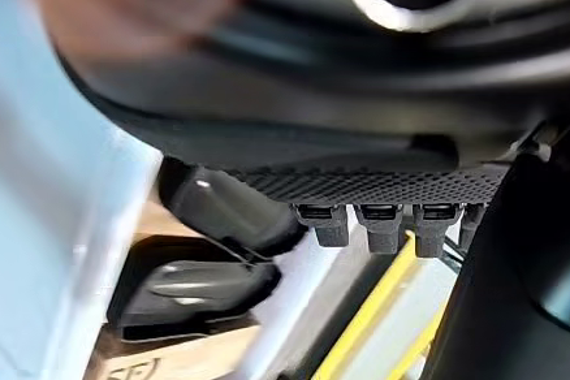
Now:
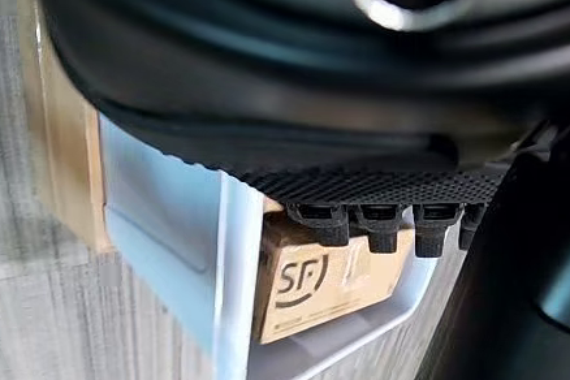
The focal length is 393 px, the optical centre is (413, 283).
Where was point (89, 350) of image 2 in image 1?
out of view
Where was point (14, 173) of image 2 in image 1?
out of view
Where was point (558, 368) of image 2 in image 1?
on the gripper
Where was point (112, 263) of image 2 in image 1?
out of view
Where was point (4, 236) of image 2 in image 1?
out of view
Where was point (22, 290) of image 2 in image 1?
out of view
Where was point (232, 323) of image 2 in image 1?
out of view
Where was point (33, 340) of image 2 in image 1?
out of view
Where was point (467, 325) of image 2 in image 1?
on the gripper
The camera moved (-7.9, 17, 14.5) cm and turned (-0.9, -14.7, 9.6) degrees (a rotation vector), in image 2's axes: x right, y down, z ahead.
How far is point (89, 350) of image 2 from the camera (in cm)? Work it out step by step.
Match in image 1: out of view, so can't triangulate
Depth by eye ≈ 71.8 cm
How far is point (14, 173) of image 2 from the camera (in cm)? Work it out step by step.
Match in image 1: out of view, so can't triangulate
Depth by eye ≈ 51.3 cm
